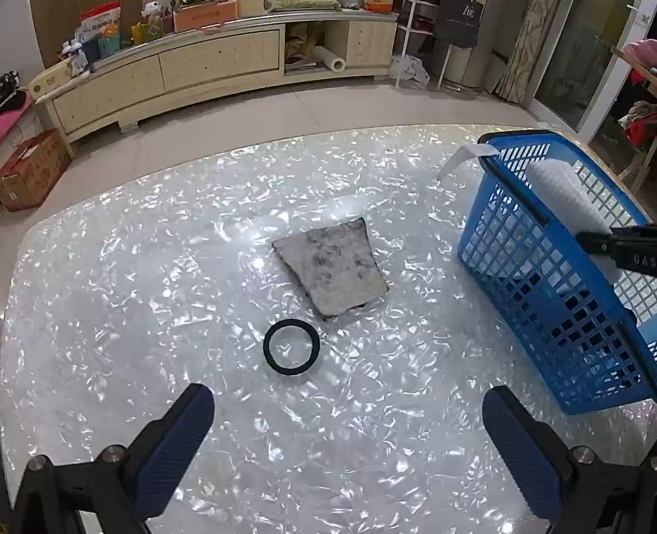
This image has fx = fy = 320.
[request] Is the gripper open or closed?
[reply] The gripper is open.
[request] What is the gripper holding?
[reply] nothing
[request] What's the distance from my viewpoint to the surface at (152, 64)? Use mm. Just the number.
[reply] 1019
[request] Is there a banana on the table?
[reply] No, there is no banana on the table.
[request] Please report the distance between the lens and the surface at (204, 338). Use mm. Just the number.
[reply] 256
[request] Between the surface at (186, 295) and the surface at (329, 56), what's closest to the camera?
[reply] surface at (186, 295)
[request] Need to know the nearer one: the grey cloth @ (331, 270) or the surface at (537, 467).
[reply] surface at (537, 467)
